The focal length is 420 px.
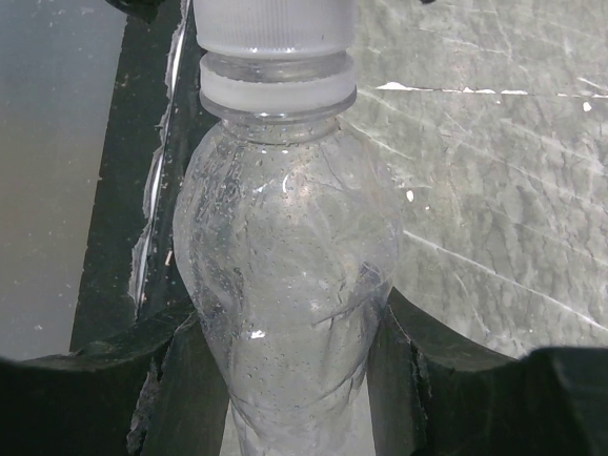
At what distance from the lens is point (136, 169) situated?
339 mm

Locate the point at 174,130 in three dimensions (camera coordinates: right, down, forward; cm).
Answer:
(-10.6, -8.0, 34.0)

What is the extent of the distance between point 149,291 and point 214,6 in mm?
287

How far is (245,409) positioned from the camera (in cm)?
10.6

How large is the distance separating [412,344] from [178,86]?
326mm

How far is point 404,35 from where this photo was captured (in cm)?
32.3

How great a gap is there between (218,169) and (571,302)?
28.3 centimetres

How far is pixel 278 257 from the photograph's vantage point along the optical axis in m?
0.083

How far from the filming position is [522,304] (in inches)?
11.01

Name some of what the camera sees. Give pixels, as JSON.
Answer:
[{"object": "clear bottle", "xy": [286, 258]}]

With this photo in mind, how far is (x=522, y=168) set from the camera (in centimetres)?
29.3

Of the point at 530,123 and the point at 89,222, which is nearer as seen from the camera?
the point at 530,123

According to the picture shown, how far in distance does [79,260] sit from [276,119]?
317 mm

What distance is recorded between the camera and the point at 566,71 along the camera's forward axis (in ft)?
0.976

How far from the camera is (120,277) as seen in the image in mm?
327

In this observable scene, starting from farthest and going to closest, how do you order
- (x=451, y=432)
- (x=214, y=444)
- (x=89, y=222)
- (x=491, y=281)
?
(x=89, y=222)
(x=491, y=281)
(x=214, y=444)
(x=451, y=432)

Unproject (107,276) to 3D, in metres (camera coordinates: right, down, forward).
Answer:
(-0.155, 0.039, 0.329)

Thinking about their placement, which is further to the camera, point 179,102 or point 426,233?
point 179,102
